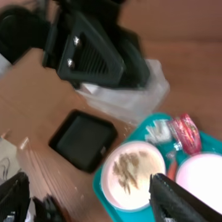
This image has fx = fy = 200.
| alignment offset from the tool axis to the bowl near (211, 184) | right: 24.4 cm and down: 23.1 cm |
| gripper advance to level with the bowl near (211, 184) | 23.1 cm |
